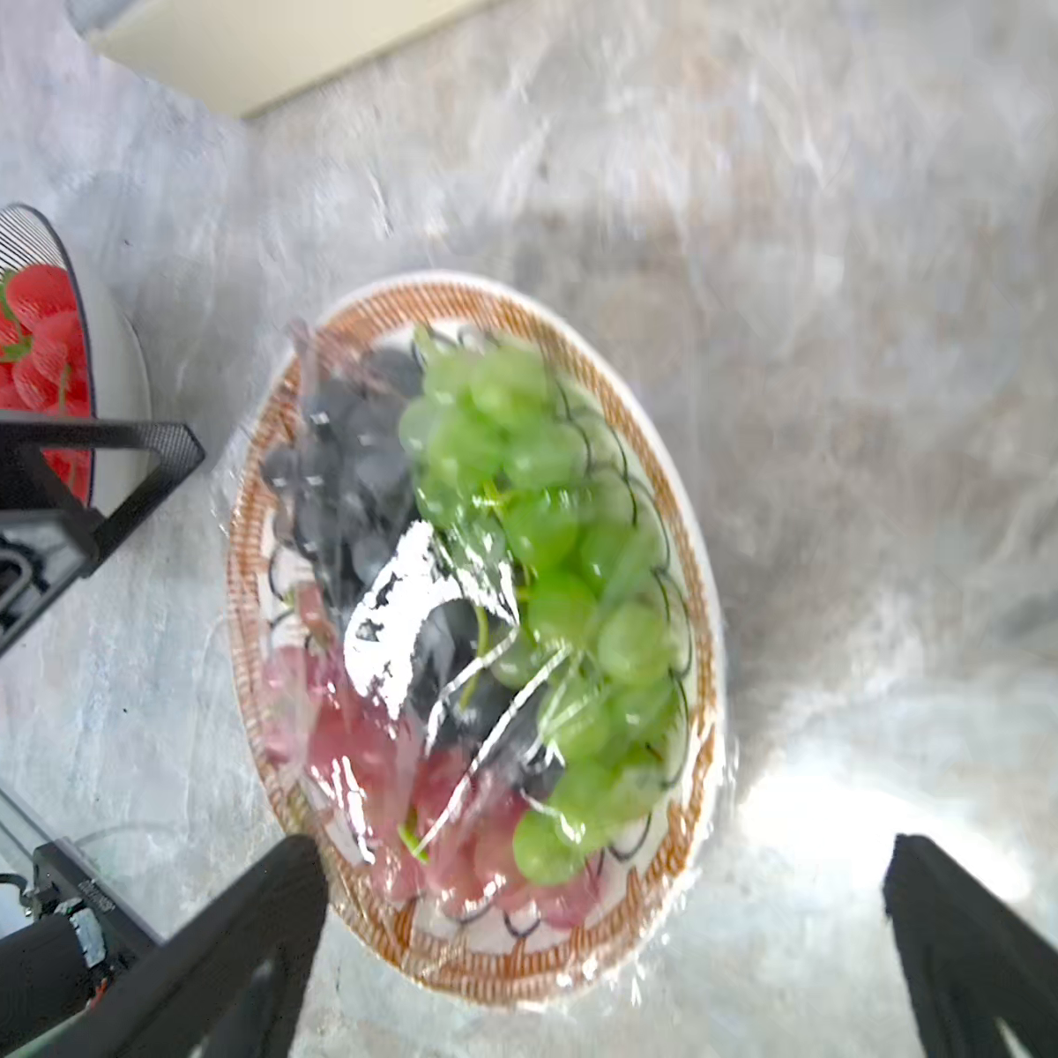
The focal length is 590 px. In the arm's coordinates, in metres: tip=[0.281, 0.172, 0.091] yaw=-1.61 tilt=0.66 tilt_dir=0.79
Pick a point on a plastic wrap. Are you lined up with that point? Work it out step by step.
Plastic wrap: at (403, 605)
Where the gripper would land if lowered straight down: (717, 766)
Error right in the picture ≈ -0.090 m
Error up in the picture ≈ 0.027 m
Picture right, in the arm's axes = (cos(yaw), sin(yaw)) = (cos(-1.61), sin(-1.61)) = (-0.039, -0.999)
Picture up, in the arm's axes = (-sin(yaw), cos(yaw)) = (0.999, -0.039)
Move = error right × picture right + error up × picture up = -0.090 × (-0.039, -0.999) + 0.027 × (0.999, -0.039) = (0.030, 0.089) m
New position = tip + move = (0.281, 0.172) + (0.030, 0.089) = (0.311, 0.261) m
Distance to move = √(0.030² + 0.089²) = 0.094 m
Lined up (within 0.02 m)? 0.094 ≥ 0.02, so no
